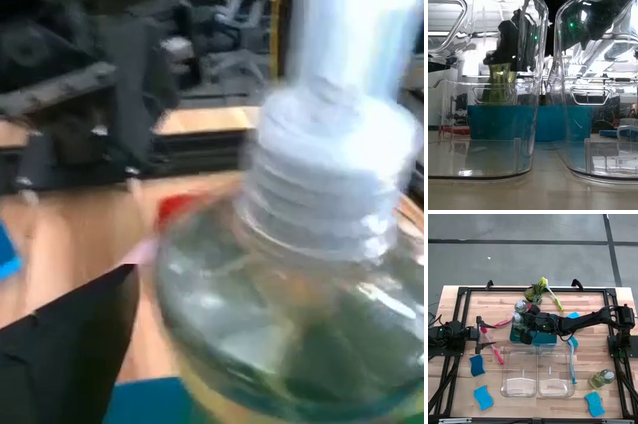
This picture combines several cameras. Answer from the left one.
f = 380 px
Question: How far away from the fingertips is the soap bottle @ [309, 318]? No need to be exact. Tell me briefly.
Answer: Distance from the fingertips to the soap bottle @ [309, 318]: 4 cm.

